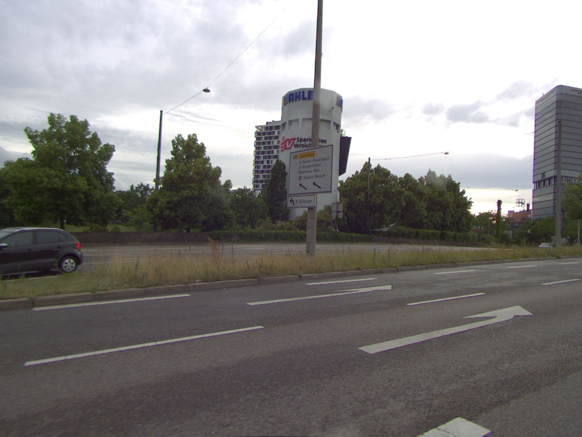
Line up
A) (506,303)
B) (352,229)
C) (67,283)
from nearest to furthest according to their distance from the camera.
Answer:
(506,303) < (67,283) < (352,229)

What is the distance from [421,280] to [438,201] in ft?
196

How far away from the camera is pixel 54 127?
25.6m

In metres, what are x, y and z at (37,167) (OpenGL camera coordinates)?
(-17.60, 3.39, -24.00)

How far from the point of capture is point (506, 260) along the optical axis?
756 inches

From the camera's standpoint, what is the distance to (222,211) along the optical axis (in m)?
33.8

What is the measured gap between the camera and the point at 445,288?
29.5 ft

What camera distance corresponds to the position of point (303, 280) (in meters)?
10.0

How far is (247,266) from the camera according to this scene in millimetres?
10553

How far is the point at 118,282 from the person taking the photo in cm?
827

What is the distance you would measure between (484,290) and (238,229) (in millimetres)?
27107

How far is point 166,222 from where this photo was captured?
33.8 metres

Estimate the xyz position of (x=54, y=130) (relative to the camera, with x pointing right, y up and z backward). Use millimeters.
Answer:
(-18075, 6465, -26534)

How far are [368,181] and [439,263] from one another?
1390 inches

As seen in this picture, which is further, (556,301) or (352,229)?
(352,229)

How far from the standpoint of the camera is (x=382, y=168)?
5169 cm

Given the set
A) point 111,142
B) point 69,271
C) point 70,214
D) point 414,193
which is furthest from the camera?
point 414,193

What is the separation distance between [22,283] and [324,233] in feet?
115

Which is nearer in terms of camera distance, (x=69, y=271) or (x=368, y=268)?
(x=69, y=271)

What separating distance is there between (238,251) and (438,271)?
7150mm

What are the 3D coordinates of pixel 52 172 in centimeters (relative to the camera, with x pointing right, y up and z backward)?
(-1661, 304, -2415)

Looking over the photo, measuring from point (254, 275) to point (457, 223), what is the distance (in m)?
70.8

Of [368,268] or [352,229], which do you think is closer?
[368,268]
